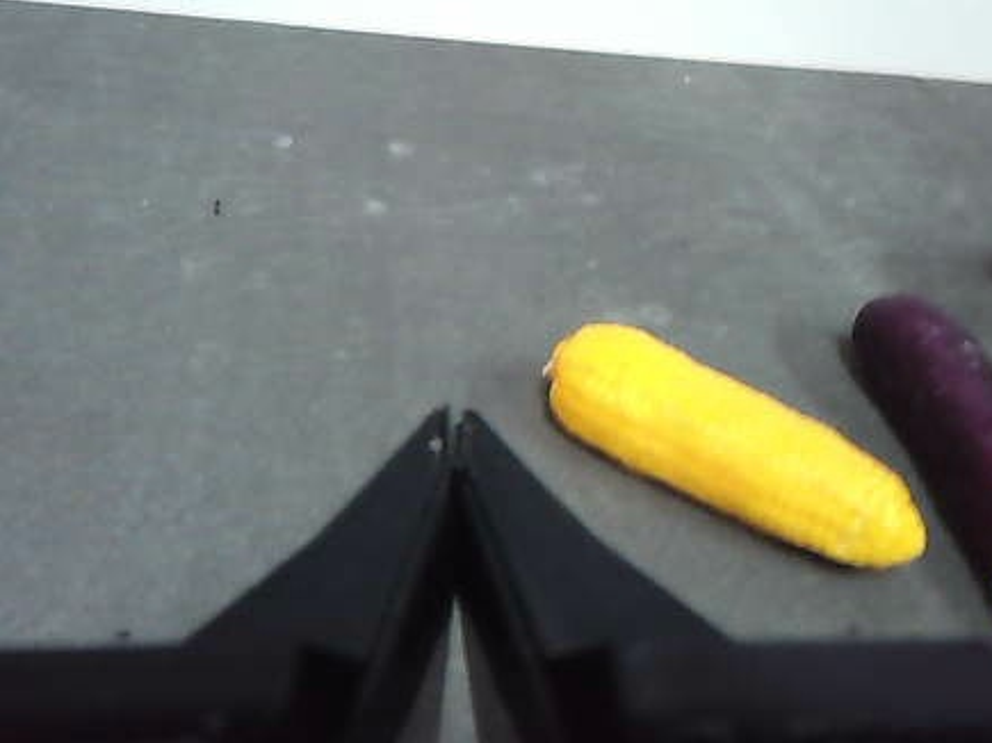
gripper opening for the yellow corn cob near <667, 415> (cm): 4.3
the eggplant near <949, 406> observed depth (cm): 37.7
